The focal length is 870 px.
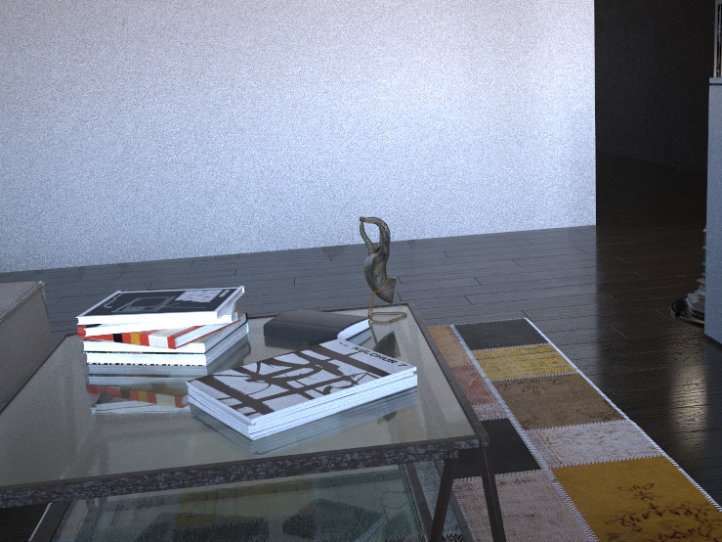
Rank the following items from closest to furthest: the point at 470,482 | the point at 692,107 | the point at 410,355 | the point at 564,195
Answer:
1. the point at 410,355
2. the point at 470,482
3. the point at 564,195
4. the point at 692,107

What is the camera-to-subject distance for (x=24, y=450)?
128 cm

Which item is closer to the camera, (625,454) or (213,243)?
(625,454)

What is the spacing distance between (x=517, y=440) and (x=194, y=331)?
3.00 ft

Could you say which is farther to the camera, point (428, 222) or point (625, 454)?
point (428, 222)

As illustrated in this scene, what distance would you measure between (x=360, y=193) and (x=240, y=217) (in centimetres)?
66

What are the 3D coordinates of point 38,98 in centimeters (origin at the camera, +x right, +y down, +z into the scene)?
(-165, -88, 452)

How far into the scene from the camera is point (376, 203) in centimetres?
478

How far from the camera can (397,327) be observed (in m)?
1.76

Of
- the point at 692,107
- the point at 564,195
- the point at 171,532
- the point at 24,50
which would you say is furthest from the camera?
the point at 692,107

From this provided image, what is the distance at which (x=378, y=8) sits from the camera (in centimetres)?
456

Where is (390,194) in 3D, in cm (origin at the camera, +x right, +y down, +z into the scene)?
(16, -42, 477)

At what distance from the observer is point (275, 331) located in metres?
1.74

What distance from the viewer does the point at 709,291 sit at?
2744 mm

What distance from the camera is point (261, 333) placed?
1.78 meters

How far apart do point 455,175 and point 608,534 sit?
10.8 feet

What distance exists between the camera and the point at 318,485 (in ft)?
5.12

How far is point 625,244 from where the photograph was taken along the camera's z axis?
4.34 metres

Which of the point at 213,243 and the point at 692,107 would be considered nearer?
the point at 213,243

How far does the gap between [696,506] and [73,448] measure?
1.22 m

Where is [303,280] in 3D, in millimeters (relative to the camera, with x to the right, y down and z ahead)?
(-266, 43, 4038)

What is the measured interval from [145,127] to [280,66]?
2.56 ft

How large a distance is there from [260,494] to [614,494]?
0.77m
